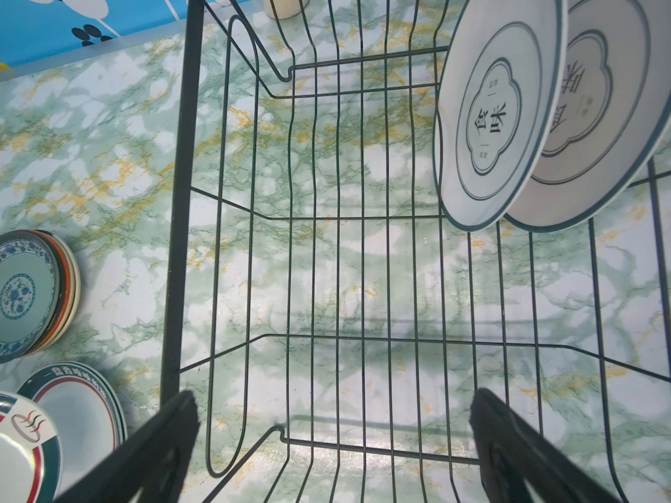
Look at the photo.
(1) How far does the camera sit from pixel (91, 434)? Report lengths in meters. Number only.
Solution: 0.335
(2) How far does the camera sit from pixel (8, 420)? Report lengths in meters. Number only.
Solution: 0.295
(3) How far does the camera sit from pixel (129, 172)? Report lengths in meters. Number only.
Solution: 0.367
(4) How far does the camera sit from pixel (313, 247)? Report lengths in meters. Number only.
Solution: 0.319
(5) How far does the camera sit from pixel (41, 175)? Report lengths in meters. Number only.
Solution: 0.384
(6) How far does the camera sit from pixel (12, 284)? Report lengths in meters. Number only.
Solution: 0.339
